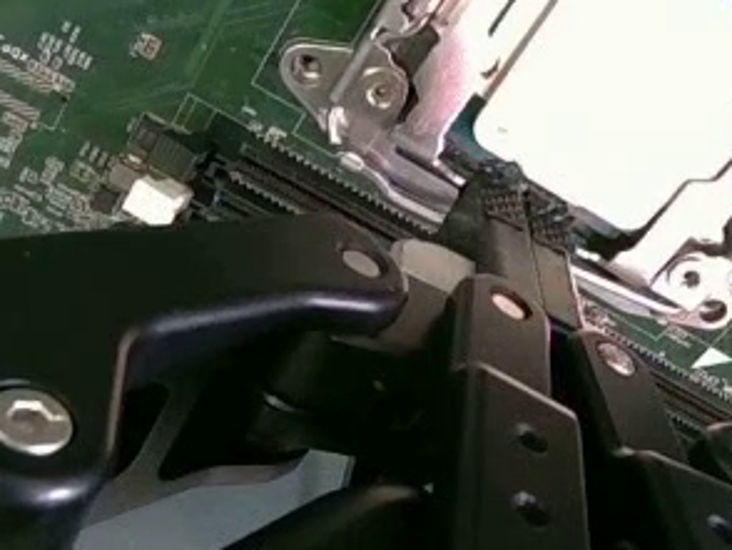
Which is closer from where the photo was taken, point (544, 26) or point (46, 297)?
point (46, 297)

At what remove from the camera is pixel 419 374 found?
11.2 centimetres

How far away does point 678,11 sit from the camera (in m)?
0.159

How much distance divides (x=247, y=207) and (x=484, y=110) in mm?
48

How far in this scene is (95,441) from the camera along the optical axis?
0.074m

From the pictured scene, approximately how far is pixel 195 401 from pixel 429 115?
0.084 meters

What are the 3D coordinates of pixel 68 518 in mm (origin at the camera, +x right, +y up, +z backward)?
(-21, -18, -72)

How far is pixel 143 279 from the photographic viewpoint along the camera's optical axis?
0.094 meters

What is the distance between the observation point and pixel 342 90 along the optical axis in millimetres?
173

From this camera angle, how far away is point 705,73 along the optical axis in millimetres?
165

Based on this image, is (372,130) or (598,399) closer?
(598,399)

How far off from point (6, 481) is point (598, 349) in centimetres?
7.7

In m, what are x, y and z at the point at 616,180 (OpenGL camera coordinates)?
(0.045, 0.017, -0.176)

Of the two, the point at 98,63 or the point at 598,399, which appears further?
the point at 98,63

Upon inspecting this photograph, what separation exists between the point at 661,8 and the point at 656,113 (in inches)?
0.72

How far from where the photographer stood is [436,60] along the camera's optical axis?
0.547 ft

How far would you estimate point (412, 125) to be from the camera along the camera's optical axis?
0.173 meters
